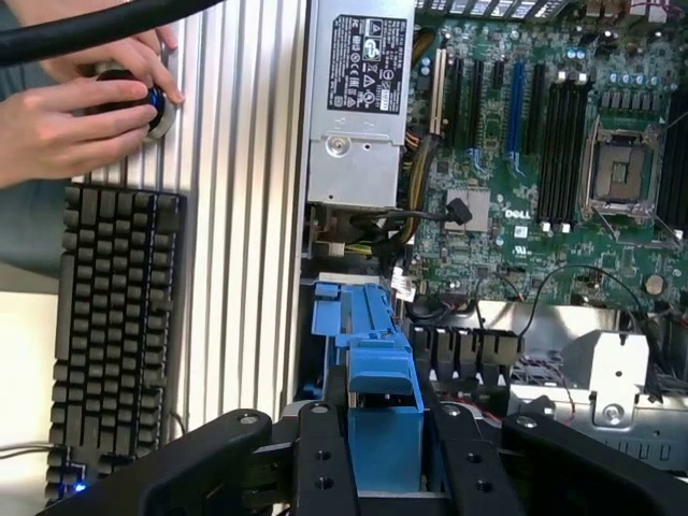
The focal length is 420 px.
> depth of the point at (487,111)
Around 0.436 m
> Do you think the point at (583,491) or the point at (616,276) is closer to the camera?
The point at (583,491)
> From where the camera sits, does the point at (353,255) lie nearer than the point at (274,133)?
Yes
